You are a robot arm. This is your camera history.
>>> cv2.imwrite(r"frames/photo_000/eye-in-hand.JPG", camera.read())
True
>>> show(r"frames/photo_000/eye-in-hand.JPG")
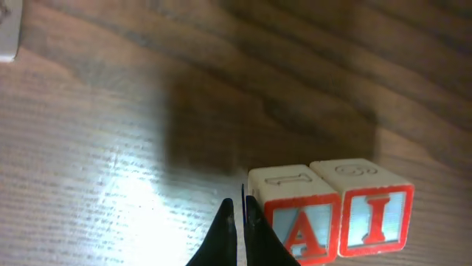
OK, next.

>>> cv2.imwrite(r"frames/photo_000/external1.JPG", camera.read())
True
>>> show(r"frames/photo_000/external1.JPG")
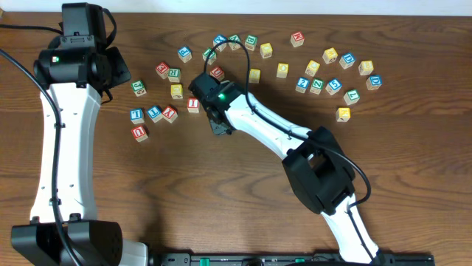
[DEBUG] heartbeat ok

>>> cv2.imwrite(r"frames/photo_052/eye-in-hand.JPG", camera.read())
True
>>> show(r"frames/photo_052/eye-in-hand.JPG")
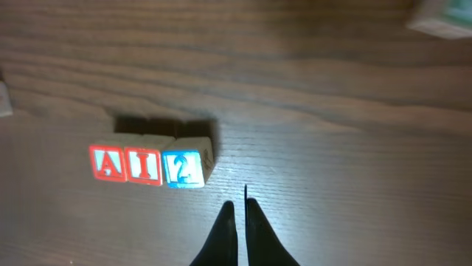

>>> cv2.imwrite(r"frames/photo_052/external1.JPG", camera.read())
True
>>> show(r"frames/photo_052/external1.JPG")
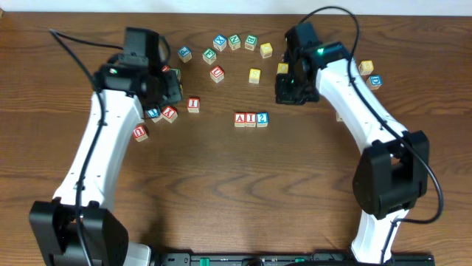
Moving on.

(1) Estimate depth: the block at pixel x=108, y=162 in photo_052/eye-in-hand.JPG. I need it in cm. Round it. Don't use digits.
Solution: nineteen centimetres
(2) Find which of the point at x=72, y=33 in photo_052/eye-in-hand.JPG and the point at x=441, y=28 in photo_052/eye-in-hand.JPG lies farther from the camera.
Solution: the point at x=72, y=33 in photo_052/eye-in-hand.JPG
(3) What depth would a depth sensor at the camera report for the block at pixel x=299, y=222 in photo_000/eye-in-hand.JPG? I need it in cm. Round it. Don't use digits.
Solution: nine centimetres
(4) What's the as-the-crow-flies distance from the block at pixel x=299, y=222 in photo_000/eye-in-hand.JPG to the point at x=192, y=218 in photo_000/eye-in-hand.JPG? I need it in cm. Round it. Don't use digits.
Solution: five centimetres
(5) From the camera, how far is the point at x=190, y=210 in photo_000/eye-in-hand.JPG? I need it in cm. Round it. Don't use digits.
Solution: eleven centimetres
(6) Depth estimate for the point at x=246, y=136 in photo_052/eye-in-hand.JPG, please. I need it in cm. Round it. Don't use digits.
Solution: nineteen centimetres
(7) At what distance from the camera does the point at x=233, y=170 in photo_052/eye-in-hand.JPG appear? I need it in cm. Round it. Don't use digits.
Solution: twenty centimetres
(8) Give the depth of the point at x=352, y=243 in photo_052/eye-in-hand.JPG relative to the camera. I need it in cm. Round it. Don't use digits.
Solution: twenty centimetres
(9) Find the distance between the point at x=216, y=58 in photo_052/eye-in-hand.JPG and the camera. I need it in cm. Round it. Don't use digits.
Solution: eighteen centimetres
